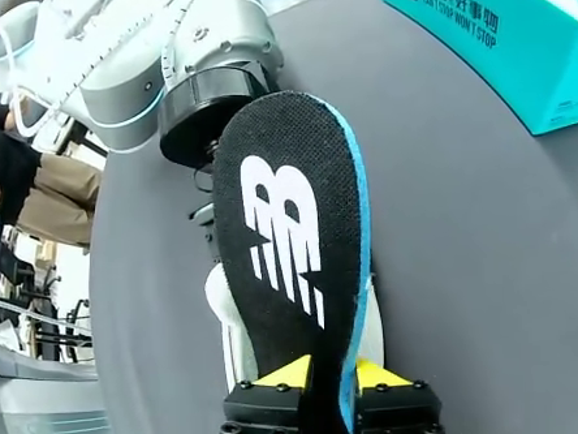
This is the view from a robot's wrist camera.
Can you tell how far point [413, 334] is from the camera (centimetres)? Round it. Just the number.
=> 17
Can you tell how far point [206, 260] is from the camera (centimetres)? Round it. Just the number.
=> 27
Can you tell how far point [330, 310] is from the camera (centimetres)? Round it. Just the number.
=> 9
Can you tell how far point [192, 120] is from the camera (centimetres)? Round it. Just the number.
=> 13
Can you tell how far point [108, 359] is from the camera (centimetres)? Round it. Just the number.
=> 31
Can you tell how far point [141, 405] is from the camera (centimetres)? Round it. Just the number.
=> 25
